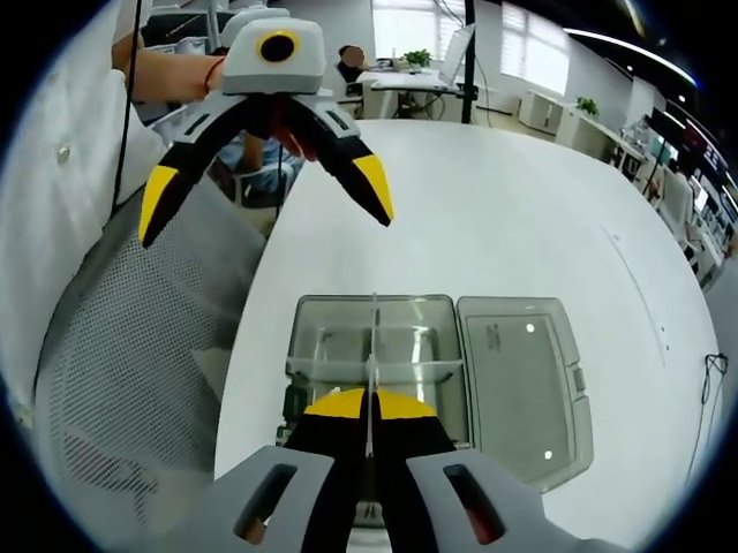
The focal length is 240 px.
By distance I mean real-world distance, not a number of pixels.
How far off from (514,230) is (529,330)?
0.542 feet

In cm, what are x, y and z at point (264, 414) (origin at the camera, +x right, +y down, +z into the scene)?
(-8.6, 10.8, 16.5)

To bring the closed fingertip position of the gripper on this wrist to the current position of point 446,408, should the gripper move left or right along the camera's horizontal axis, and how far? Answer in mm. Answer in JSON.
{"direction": "right", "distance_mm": 52}

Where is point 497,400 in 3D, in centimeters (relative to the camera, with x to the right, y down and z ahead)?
(9.1, 8.4, 14.2)

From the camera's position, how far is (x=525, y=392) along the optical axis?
14.3 centimetres

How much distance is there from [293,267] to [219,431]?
18.6 centimetres

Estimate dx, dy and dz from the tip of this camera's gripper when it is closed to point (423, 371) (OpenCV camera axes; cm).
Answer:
(3.2, -0.2, 2.7)

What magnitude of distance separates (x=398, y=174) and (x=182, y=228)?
0.321 m

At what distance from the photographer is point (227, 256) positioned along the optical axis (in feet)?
0.795

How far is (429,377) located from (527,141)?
2.425ft

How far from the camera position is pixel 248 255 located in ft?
0.881

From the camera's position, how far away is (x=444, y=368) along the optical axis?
14.6 centimetres

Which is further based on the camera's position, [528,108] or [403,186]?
[528,108]

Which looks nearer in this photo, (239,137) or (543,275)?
(543,275)

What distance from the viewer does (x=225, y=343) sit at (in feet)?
0.722

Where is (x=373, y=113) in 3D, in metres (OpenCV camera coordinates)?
(0.036, -1.800, 2.154)

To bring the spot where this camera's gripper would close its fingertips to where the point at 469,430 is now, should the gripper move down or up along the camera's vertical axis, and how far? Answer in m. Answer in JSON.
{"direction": "down", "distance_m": 0.028}

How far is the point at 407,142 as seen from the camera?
1.521 feet

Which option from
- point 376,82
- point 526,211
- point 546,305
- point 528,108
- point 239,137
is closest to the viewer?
point 546,305

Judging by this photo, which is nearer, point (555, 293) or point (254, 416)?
point (254, 416)

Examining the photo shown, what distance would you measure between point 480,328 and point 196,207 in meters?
0.297

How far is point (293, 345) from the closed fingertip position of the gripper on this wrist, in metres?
0.067

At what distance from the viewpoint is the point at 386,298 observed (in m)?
0.177

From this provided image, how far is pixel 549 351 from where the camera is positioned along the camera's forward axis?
0.522 feet

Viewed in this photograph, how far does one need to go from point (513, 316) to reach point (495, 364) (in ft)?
0.159

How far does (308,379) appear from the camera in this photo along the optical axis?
0.571 ft

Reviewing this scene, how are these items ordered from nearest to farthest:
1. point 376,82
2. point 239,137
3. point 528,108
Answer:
point 376,82, point 239,137, point 528,108
